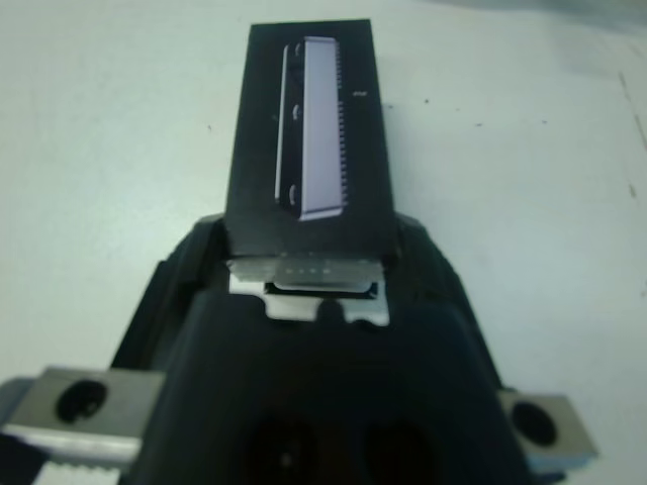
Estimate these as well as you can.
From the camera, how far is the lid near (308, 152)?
104 mm from the camera.
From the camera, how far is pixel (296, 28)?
126 mm from the camera.
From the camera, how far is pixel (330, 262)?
92 mm from the camera.
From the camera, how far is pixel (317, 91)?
114 mm from the camera.
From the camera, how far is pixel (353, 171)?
100 mm from the camera.
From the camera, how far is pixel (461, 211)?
151 mm from the camera.
